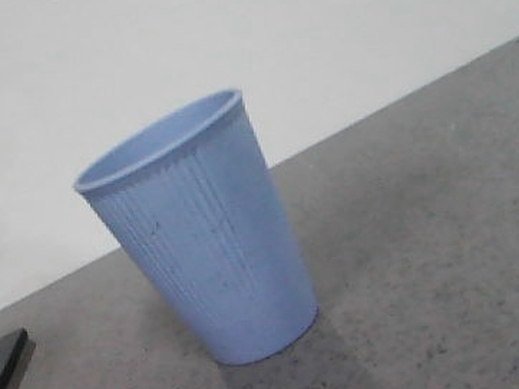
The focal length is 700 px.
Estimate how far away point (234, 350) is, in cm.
31.2
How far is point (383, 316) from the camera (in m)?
0.292
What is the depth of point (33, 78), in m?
0.561
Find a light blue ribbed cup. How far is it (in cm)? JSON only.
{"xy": [184, 193], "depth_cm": 26.8}
